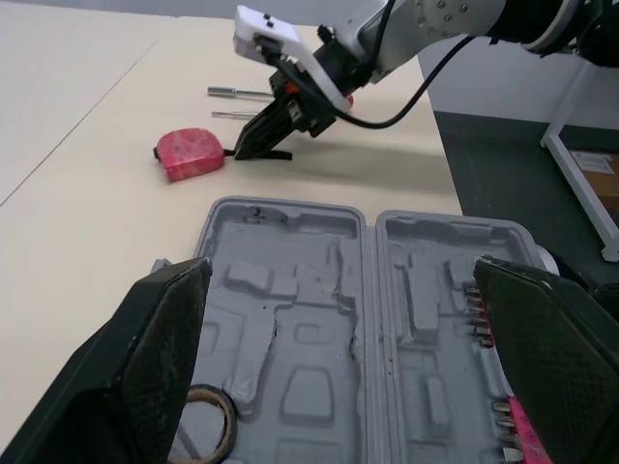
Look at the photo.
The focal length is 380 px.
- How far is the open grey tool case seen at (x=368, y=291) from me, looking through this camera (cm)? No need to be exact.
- 25 cm
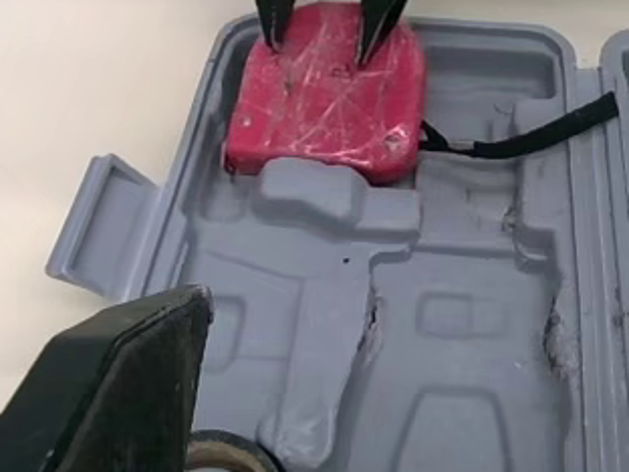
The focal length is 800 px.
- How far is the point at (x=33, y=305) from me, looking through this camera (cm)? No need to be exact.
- 25 cm
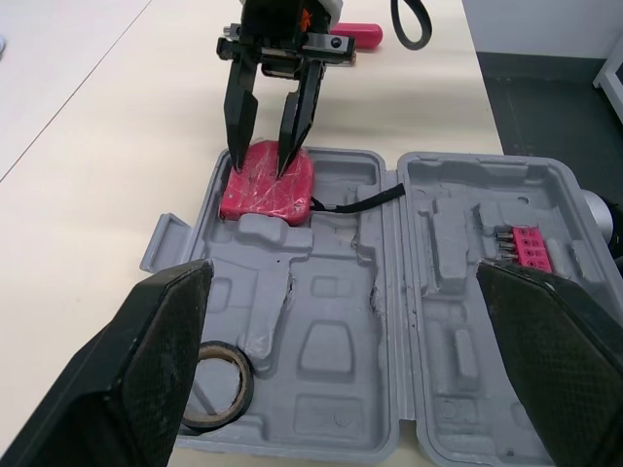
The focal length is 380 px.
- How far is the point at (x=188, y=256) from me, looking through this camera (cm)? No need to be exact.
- 22 cm
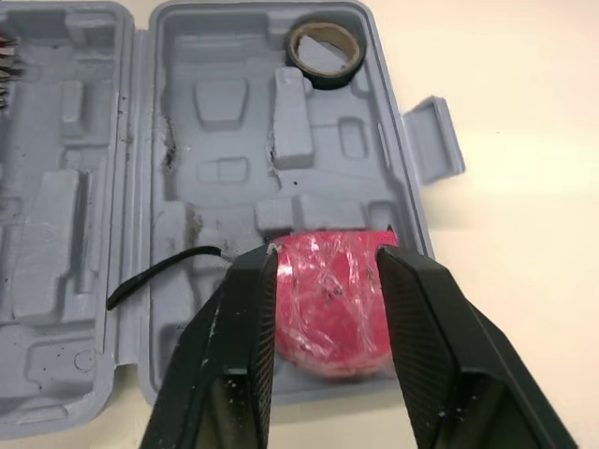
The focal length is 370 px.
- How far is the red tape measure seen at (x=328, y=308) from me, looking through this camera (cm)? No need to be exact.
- 14 cm
